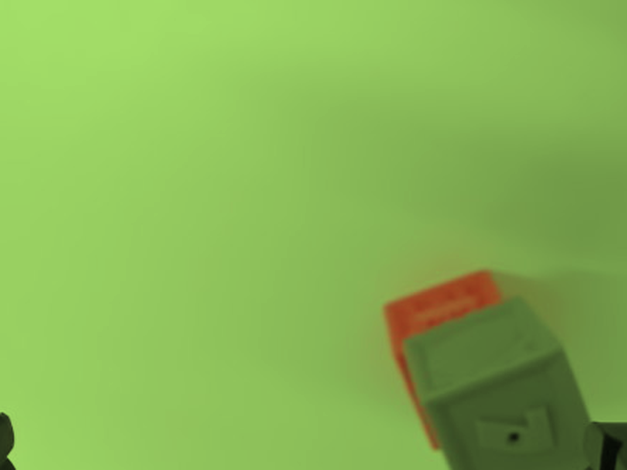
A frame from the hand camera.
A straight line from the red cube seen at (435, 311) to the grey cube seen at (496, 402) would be 8.1 cm long.
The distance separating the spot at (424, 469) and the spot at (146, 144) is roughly 22.6 cm.
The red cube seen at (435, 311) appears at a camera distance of 33.5 cm.
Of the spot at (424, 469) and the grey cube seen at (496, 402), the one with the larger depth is the spot at (424, 469).
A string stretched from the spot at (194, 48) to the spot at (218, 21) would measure 1.6 cm.
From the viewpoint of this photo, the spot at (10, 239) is 35.4 cm away.
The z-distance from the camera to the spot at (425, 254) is 35.2 cm.
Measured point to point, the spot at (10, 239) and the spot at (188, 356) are 10.5 cm apart.
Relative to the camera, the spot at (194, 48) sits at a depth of 32.5 cm.
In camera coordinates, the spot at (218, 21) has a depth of 32.2 cm.
